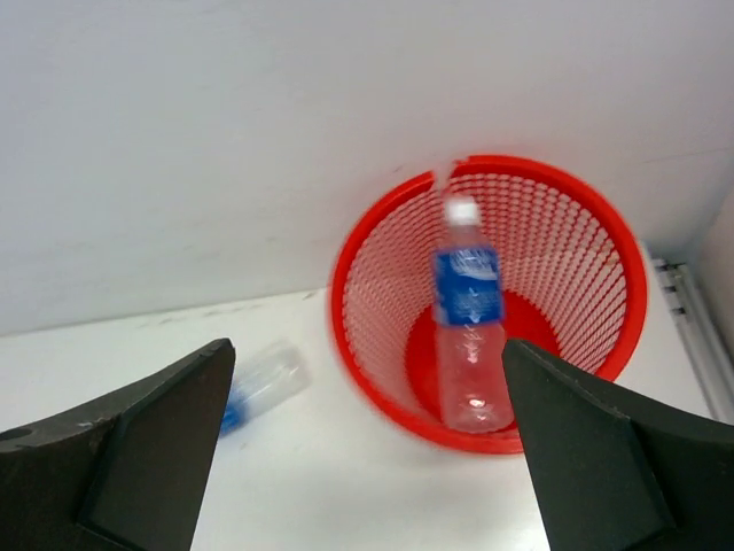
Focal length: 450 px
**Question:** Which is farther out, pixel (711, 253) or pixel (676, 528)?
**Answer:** pixel (711, 253)

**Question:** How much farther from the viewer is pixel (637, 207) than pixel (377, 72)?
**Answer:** 15.5 cm

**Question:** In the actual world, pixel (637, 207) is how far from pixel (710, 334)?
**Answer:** 18.0 cm

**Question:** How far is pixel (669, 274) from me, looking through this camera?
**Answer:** 56.5 cm

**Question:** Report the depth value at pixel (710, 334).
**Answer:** 52.6 cm

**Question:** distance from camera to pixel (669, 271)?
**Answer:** 56.8 cm

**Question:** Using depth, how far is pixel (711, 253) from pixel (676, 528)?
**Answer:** 58.3 cm

